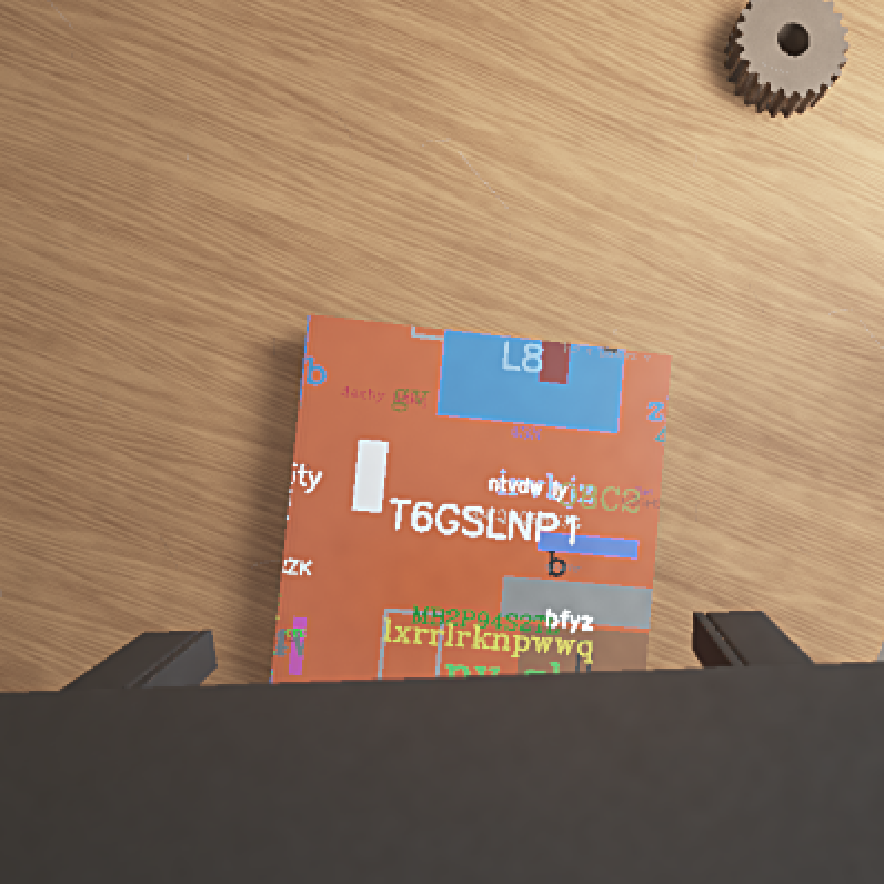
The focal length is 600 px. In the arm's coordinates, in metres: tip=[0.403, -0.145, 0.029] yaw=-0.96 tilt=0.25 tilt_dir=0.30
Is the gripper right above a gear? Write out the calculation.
Gear: at (798, 36)
Going straight down, the gripper lands at: (464, 585)
Gap right in the image: about 0.160 m
Gap up in the image: about 0.244 m
Image right, in the arm's axes = (cos(yaw), sin(yaw)) = (cos(-0.96), sin(-0.96)) = (0.574, -0.819)
Image up, in the arm's axes = (-sin(yaw), cos(yaw)) = (0.819, 0.574)
Move = gap right * image right + gap up * image up = 0.160 * (0.574, -0.819) + 0.244 * (0.819, 0.574) = (0.292, 0.009) m
Goal = tip + move = (0.403, -0.145) + (0.292, 0.009) = (0.695, -0.136) m
Length of the move = sqrt(0.292^2 + 0.009^2) = 0.292 m
Lined up (within 0.02 m)? 0.292 >= 0.02, so no
